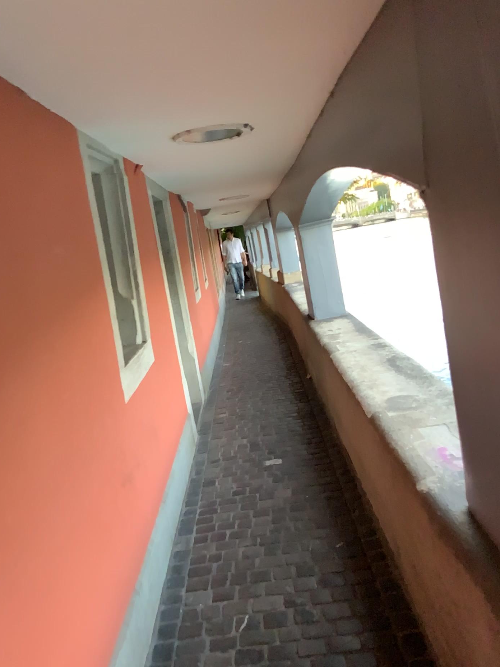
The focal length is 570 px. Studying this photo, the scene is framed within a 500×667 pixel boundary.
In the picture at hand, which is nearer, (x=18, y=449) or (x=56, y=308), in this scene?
(x=18, y=449)

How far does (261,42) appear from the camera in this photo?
1.61 meters

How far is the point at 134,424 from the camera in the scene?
2646 mm

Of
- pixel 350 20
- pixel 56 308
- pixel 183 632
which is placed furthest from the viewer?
pixel 183 632

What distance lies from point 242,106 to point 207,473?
228 cm

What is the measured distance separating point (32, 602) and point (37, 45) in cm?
131

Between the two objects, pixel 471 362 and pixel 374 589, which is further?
pixel 374 589

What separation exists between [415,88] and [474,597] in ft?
3.87

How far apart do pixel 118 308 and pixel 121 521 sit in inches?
45.1

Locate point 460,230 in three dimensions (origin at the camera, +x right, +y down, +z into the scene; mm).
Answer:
(450, -219, 1219)

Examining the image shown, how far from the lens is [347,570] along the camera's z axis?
239 centimetres

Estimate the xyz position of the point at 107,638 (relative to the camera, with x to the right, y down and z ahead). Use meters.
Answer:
(-0.43, 0.93, 1.75)

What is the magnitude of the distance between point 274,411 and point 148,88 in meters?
3.24

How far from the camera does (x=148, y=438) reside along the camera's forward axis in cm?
286

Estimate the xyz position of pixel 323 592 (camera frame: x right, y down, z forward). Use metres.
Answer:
(0.29, 1.02, 2.27)

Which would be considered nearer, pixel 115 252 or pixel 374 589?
pixel 374 589

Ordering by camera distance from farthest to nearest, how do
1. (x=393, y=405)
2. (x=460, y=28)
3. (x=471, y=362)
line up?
(x=393, y=405), (x=471, y=362), (x=460, y=28)

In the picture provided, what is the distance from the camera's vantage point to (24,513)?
4.40ft

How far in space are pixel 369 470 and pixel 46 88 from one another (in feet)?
6.47

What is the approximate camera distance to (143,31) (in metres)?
1.39

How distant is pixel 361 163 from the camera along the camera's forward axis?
1.96m

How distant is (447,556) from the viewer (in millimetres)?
1545

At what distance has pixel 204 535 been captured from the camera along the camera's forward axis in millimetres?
2874
